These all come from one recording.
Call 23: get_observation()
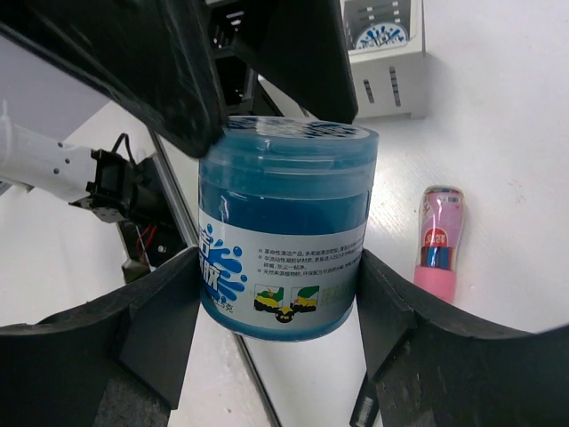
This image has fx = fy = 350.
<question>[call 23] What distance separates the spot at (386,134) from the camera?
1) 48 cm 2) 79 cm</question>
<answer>1</answer>
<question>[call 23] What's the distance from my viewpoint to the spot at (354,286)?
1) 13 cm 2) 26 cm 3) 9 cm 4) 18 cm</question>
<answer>1</answer>
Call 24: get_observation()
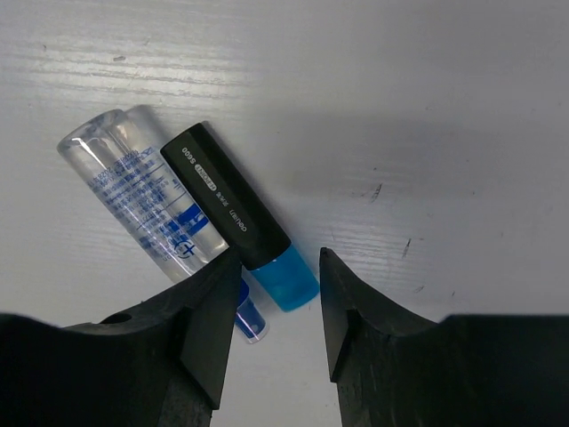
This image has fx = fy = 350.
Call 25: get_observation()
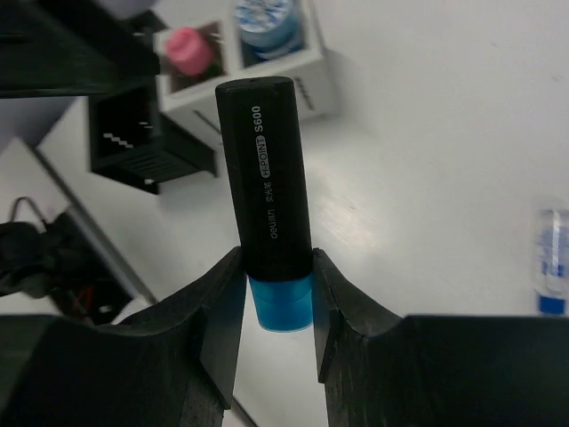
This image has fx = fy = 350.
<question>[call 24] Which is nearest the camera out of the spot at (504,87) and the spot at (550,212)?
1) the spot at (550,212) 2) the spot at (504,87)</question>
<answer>2</answer>
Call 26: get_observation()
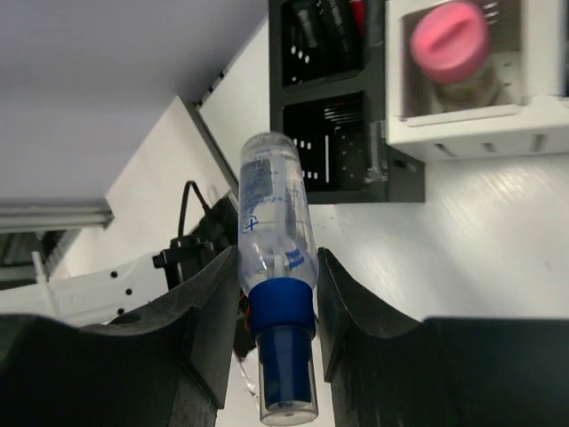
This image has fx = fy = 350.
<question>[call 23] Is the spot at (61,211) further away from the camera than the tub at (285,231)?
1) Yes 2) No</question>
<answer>1</answer>
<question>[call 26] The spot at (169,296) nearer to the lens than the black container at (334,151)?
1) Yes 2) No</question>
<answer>1</answer>
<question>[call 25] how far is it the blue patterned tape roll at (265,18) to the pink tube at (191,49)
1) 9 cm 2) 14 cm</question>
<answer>1</answer>
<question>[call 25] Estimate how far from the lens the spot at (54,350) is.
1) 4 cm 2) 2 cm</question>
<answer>1</answer>
